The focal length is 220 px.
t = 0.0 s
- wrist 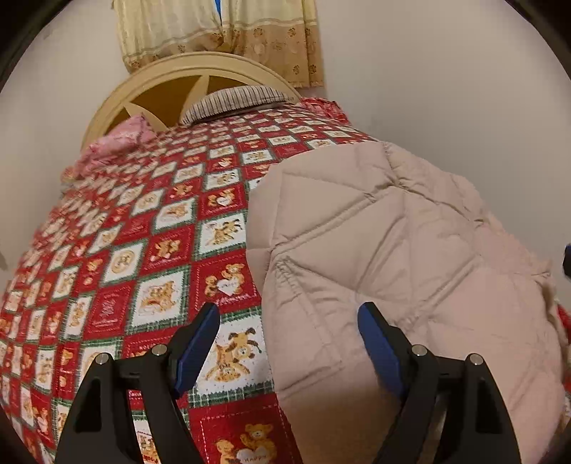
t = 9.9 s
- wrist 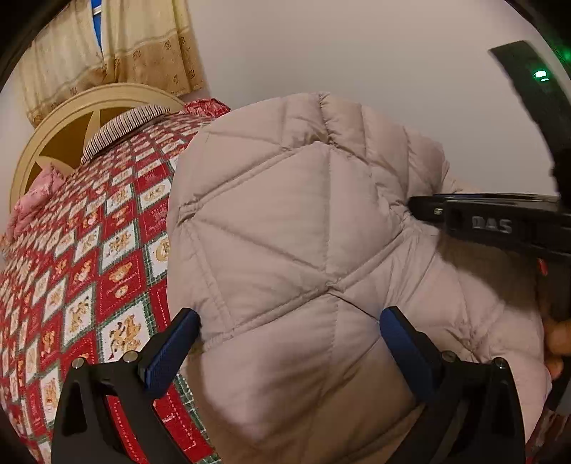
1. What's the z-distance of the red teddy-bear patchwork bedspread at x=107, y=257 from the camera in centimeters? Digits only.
27.2
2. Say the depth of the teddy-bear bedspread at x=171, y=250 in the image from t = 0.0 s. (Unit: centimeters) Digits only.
30.8
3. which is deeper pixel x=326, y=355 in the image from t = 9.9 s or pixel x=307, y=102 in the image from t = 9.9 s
pixel x=307, y=102 in the image from t = 9.9 s
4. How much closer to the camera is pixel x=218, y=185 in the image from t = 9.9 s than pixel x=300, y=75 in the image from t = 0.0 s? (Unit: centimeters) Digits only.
114.4
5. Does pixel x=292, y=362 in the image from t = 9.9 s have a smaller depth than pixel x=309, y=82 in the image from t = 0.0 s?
Yes
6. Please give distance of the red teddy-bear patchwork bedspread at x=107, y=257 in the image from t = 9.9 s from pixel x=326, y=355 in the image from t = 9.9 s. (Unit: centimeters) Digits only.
36.5
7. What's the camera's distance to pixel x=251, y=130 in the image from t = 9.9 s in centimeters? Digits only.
13.6
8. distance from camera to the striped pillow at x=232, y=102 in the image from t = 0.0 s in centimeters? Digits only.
103.1
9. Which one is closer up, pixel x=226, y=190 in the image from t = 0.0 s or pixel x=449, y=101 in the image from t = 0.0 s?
pixel x=226, y=190 in the image from t = 0.0 s
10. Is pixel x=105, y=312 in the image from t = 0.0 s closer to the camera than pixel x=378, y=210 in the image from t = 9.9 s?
No
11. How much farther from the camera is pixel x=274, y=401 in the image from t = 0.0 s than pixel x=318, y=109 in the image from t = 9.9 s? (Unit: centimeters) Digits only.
2.5
